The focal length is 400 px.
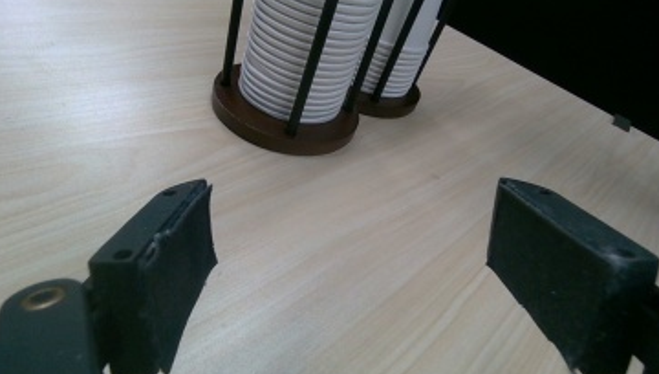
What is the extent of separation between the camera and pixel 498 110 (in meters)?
0.426

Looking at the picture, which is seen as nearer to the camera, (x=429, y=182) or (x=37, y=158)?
(x=37, y=158)

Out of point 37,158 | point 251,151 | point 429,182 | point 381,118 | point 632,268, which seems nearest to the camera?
point 632,268

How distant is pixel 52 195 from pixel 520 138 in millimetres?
380

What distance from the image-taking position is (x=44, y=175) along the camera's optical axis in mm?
185

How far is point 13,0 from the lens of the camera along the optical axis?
294mm

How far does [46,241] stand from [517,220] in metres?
0.176

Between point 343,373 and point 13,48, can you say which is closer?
point 343,373

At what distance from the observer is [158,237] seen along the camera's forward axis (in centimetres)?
6.7

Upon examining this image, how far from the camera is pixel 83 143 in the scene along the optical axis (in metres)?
0.207

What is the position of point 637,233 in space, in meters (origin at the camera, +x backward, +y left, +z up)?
(-0.316, -0.239, -0.036)

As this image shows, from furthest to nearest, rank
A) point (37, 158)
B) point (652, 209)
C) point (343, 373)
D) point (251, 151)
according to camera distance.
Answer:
point (652, 209), point (251, 151), point (37, 158), point (343, 373)

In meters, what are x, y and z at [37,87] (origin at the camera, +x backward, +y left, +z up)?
(-0.229, 0.176, 0.060)

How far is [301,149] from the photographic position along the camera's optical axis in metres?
0.255

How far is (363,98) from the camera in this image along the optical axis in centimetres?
32.4

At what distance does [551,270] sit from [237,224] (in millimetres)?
151

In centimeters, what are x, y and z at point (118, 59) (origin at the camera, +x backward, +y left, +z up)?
(-27.8, 15.3, 9.2)

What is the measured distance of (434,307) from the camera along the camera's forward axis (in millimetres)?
201

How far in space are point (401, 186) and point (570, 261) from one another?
196 mm

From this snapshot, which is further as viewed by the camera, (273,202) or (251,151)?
(251,151)

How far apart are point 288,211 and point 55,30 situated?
231 mm

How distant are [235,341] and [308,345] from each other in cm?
3.0

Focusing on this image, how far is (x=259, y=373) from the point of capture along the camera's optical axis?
150 millimetres
